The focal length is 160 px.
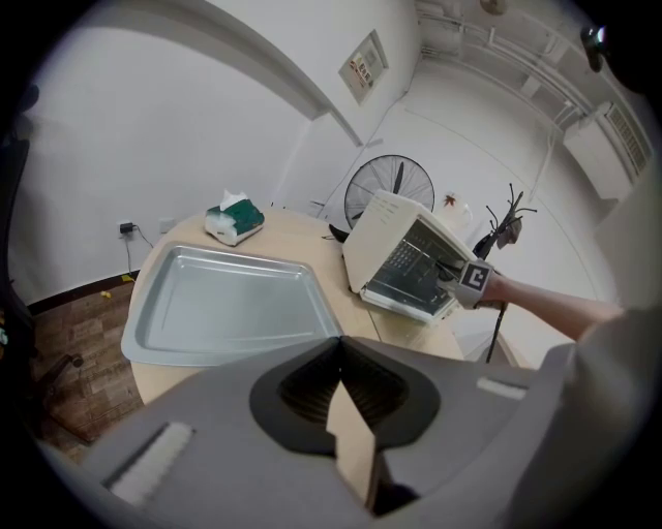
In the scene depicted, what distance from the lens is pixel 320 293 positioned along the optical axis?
0.323 m

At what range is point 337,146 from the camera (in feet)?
4.121

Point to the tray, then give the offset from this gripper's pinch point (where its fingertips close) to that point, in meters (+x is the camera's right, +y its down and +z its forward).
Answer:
[223, 311], offset (-0.172, 0.020, 0.088)

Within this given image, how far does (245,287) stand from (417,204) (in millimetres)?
361

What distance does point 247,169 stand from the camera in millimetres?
902

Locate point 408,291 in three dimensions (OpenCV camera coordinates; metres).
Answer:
(0.250, 0.101, 0.494)

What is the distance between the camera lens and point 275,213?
0.603 m

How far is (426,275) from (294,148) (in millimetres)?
1264

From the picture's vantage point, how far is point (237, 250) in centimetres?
31.5

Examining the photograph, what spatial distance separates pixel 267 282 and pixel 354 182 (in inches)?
41.88

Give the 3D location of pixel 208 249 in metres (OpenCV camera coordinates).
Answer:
(-0.235, -0.024, 0.245)

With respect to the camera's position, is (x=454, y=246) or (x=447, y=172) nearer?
(x=454, y=246)

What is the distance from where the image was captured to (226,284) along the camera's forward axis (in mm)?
235

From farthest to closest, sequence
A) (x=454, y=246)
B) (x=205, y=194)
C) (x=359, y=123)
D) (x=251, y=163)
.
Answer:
(x=359, y=123), (x=251, y=163), (x=205, y=194), (x=454, y=246)

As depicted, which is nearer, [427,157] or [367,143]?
[427,157]

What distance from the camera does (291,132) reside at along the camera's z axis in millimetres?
925

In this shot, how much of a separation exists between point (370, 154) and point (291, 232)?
149.2 centimetres

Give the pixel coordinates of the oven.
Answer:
[398,259]

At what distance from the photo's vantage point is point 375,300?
382 millimetres
